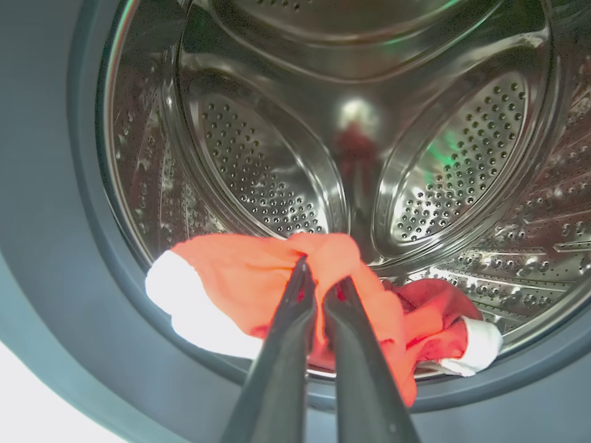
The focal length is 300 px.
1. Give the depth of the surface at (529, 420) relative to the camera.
5.8 in
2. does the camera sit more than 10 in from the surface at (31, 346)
no
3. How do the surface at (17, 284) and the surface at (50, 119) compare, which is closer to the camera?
the surface at (17, 284)
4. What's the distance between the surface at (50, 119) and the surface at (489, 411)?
11.3 in
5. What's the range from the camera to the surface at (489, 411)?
6.6 in
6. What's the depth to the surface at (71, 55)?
6.1 in
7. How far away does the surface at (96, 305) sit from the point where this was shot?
6.7 in
